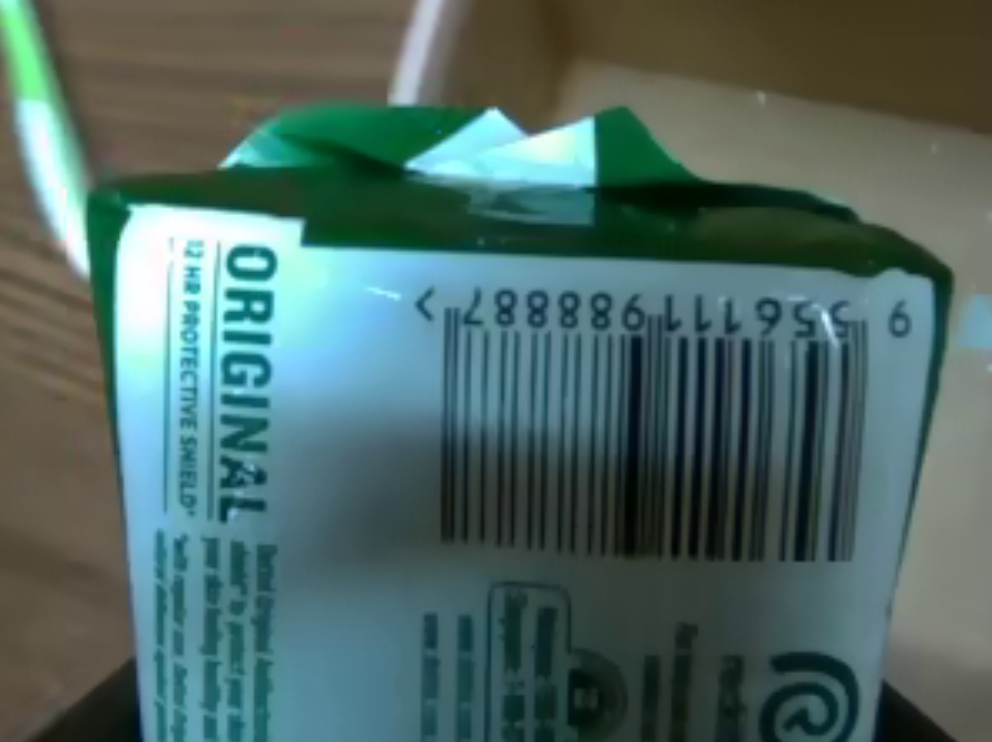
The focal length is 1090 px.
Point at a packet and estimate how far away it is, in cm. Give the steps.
Position in the image: (529, 372)
Opposite edges: (128, 508), (906, 508)
Apparent span = 906 − 128 = 778 px
Actual span ≈ 5.0 cm
Distance = focal length × actual span / apparent span = 1090 × 5.0 / 778 = 7.0 cm
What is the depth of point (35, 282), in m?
0.278
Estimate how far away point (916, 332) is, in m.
0.065
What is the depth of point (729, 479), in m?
0.068
